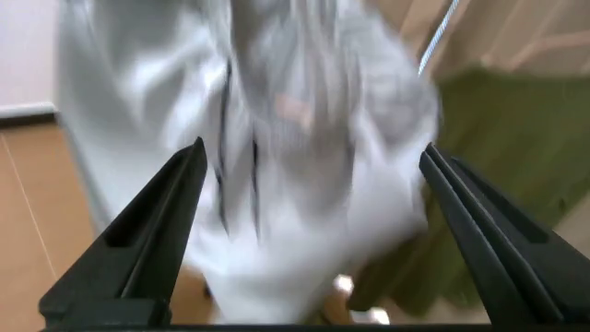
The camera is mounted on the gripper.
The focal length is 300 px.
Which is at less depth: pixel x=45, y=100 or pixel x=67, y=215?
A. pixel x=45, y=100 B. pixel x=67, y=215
B.
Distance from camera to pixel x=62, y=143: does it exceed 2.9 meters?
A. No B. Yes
A.
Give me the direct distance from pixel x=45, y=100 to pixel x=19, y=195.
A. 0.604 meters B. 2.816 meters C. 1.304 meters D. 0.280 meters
A.
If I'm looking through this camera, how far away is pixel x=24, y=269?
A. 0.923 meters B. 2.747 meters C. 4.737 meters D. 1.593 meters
A.
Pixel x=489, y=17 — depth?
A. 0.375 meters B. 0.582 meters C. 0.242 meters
B.
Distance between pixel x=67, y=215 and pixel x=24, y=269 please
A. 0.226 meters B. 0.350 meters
A.
